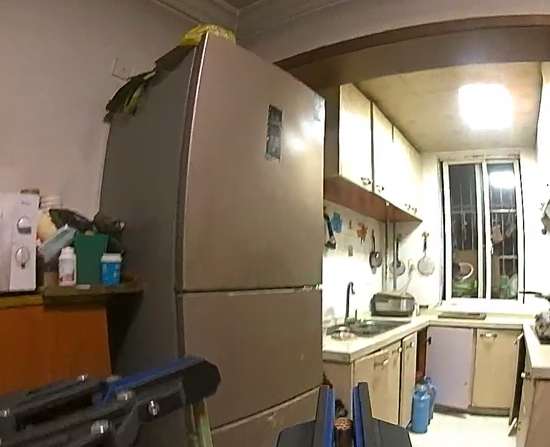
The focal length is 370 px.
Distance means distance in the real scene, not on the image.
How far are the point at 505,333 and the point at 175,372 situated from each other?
284.7 centimetres

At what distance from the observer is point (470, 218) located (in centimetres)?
311.0

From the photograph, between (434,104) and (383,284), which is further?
(383,284)

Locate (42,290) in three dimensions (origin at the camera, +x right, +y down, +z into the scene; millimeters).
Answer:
(-582, 127, 775)

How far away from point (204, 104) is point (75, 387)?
2.788ft

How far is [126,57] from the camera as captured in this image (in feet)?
4.532

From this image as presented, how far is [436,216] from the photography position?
3200 mm

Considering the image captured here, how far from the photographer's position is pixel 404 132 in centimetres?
290.3

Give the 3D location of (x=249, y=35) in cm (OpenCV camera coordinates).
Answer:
(-17.2, -102.1, 181.9)

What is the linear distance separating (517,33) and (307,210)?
1067 millimetres

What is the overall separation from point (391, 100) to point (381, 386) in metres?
1.853

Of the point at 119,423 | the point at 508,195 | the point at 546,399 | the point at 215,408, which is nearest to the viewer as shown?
the point at 119,423

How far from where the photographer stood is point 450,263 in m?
3.175

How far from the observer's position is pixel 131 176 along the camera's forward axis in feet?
3.615

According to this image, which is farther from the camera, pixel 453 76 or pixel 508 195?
pixel 508 195

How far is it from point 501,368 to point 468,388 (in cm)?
32.8

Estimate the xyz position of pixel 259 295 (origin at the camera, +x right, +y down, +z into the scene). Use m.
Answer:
(-0.044, 0.195, 1.000)

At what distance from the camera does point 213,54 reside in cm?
93.6

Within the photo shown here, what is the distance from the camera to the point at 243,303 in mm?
952

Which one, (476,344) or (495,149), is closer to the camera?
(476,344)

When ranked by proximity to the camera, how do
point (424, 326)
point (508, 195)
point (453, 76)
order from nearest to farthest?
point (453, 76) → point (424, 326) → point (508, 195)

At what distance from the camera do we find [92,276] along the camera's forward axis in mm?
881

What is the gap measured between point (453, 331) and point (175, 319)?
7.954 ft
